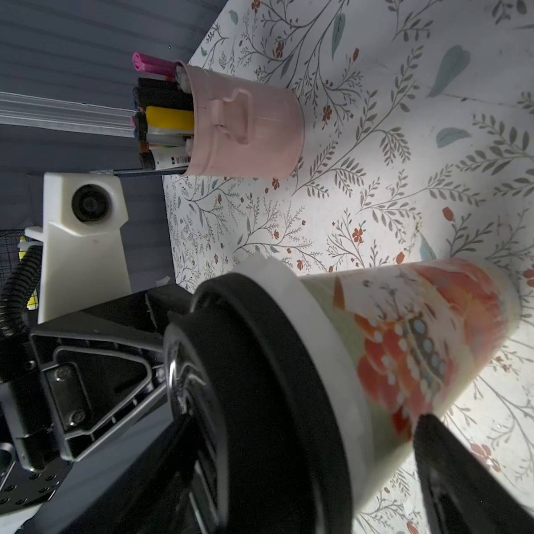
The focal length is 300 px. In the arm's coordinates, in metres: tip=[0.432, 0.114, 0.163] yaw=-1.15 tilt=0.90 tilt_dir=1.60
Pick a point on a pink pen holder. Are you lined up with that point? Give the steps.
Pink pen holder: at (248, 115)
Going straight down, the gripper lands at: (495, 318)
Gap right in the picture ≈ -0.197 m
Gap up in the picture ≈ 0.146 m
Picture right, in the arm's axes = (cos(yaw), sin(yaw)) = (cos(-1.15), sin(-1.15)) = (0.408, -0.913)
Picture up, in the arm's axes = (-sin(yaw), cos(yaw)) = (0.913, 0.408)
Move = gap right × picture right + gap up × picture up = -0.197 × (0.408, -0.913) + 0.146 × (0.913, 0.408) = (0.053, 0.239) m
New position = tip + move = (0.432, 0.114) + (0.053, 0.239) = (0.485, 0.353) m
Distance to move = √(0.053² + 0.239²) = 0.245 m
Lined up (within 0.02 m)? 0.245 ≥ 0.02, so no
